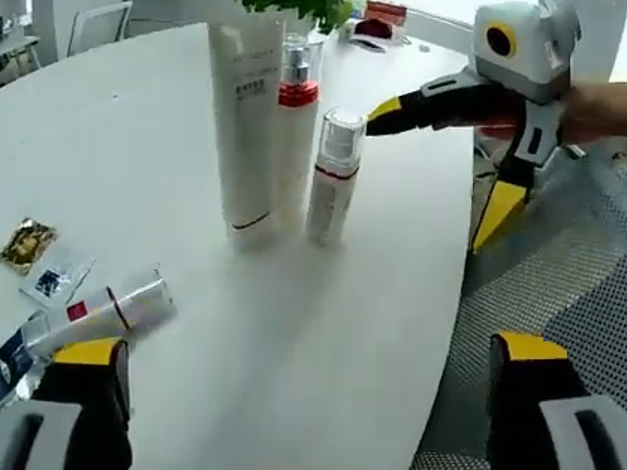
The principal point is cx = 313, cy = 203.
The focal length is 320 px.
Q1. What would the coordinates of the small tube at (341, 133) be in the camera's reference frame (x right, y up, z forward), in centimetres?
A1. 2.1, 4.3, 21.3

